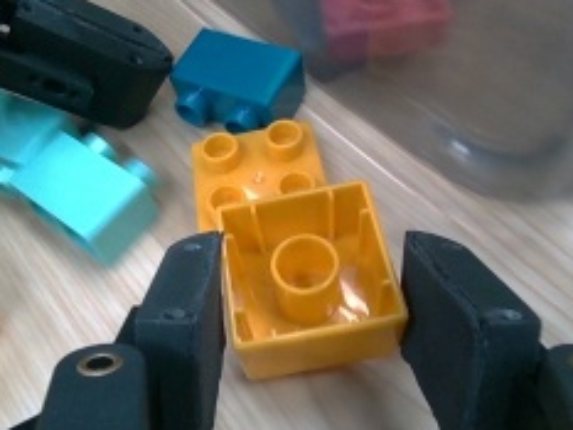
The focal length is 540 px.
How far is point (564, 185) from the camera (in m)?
0.129
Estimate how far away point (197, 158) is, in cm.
12.3
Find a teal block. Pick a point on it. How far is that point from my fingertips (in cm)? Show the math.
Where the fingertips would meet: pixel (311, 274), depth ≈ 11.2 cm
Teal block: pixel (87, 192), depth ≈ 12.7 cm
Forward = object depth - fingertip depth = 12.7 - 11.2 = 1.5 cm
Right of the fingertips ≈ -5.2 cm
Down from the fingertips ≈ -1.8 cm
Straight-line distance = √(forward² + right² + down²) = √(1.5² + (-5.2)² + (-1.8)²) = 5.7 cm
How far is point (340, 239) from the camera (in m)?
0.104
